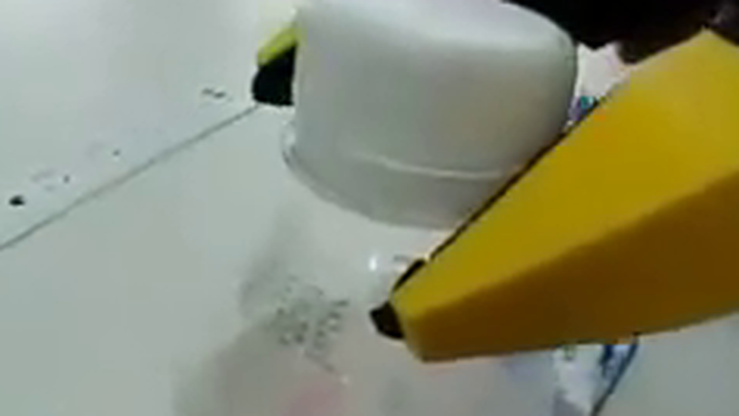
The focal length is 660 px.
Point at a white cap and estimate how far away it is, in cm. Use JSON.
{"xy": [436, 88], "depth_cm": 6.3}
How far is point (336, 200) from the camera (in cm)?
7.3
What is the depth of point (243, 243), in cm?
33.1
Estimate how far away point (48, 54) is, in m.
0.533
